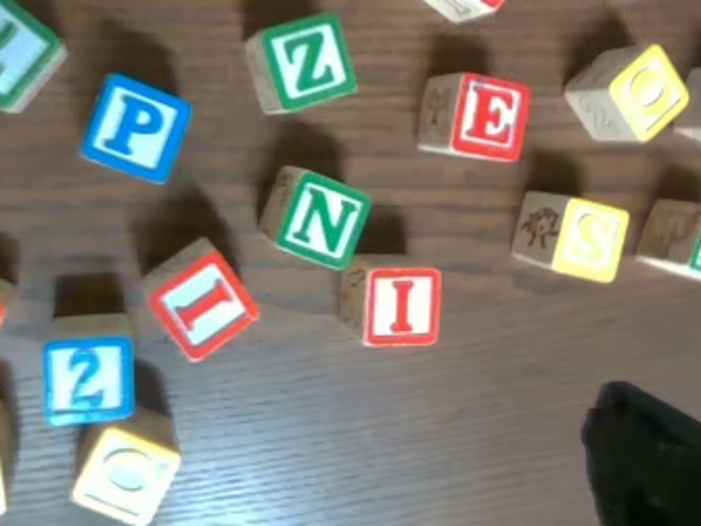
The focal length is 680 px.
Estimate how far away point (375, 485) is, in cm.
29.4
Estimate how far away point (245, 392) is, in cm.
27.8
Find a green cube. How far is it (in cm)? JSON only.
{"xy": [3, 53], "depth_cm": 22.0}
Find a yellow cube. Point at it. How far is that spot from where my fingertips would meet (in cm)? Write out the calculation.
Where the fingertips would meet: at (255, 421), depth ≈ 9.5 cm
Yellow cube: at (128, 459), depth ≈ 23.9 cm
Forward = object depth - fingertip depth = 23.9 - 9.5 = 14.4 cm
Right of the fingertips ≈ -4.6 cm
Down from the fingertips ≈ 6.4 cm
Total distance = sqrt(forward^2 + right^2 + down^2) = sqrt(14.4^2 + (-4.6)^2 + 6.4^2) = 16.4 cm
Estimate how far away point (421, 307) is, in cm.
26.0
